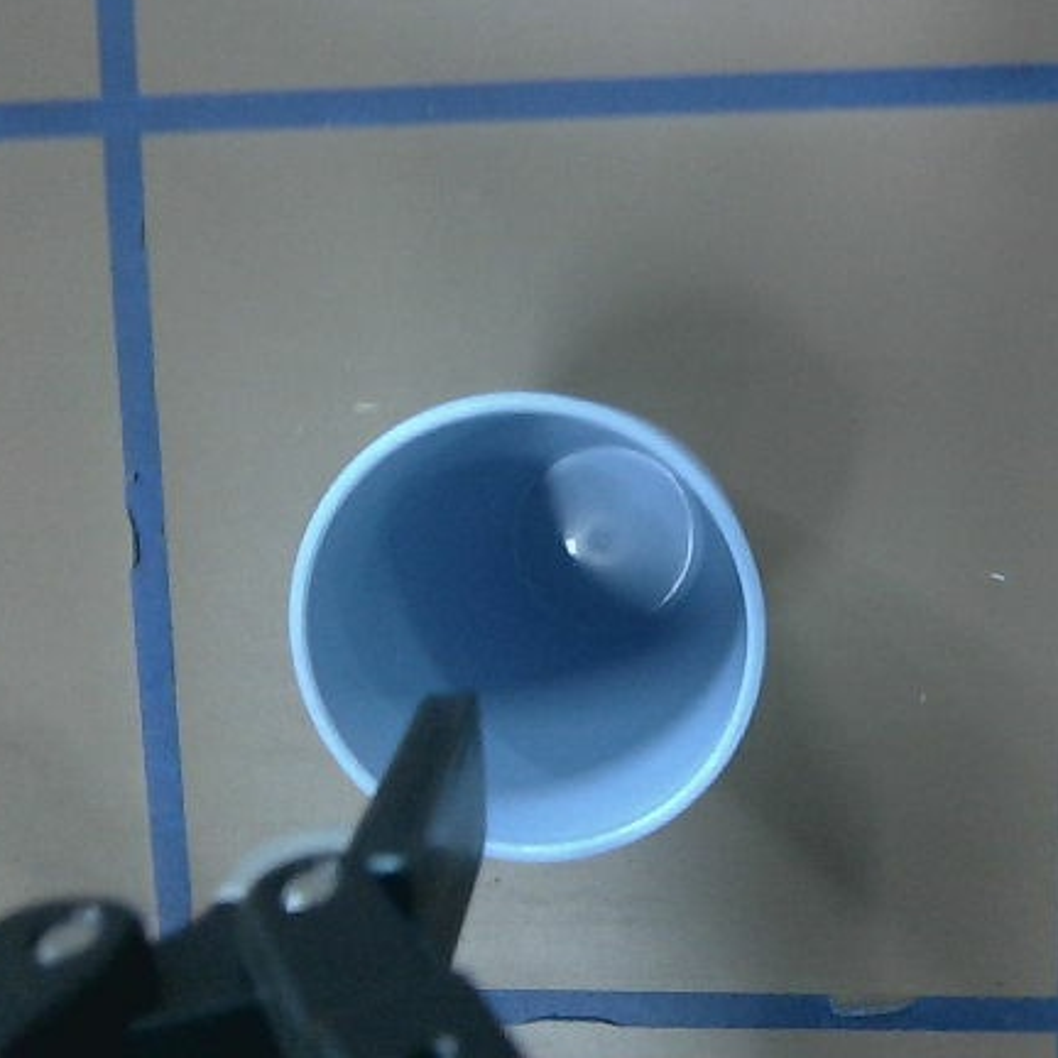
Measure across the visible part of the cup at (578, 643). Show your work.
Physical size ~ 8.0 cm
Edges: (319, 509), (743, 729)
Size in pixels = sqrt((743 - 319)**2 + (729 - 509)**2) = 478 px
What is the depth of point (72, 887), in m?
0.306
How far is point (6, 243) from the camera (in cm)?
28.9
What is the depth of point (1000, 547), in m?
0.283
